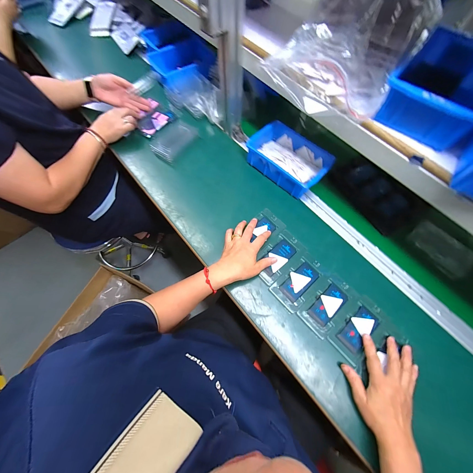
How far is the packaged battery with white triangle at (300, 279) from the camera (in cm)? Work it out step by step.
Edge pixels: (319, 263), (281, 302)
Physical size ≈ 12.2 cm
Size in the image = √((319 − 281)² + (302 − 263)²) = 54 px
Focal length ≈ 210 px
Depth = focal length × physical size / size in the image = 210 × 12.2 / 54 = 47.4 cm
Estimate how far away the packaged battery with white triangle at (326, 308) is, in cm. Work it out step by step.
Edge pixels: (344, 283), (311, 330)
Physical size ≈ 12.2 cm
Size in the image = √((344 − 311)² + (330 − 283)²) = 57 px
Depth = focal length × physical size / size in the image = 210 × 12.2 / 57 = 44.9 cm
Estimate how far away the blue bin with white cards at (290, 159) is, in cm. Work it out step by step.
Edge pixels: (255, 133), (319, 181)
Physical size ≈ 21.4 cm
Size in the image = √((319 − 255)² + (181 − 133)²) = 80 px
Depth = focal length × physical size / size in the image = 210 × 21.4 / 80 = 56.2 cm
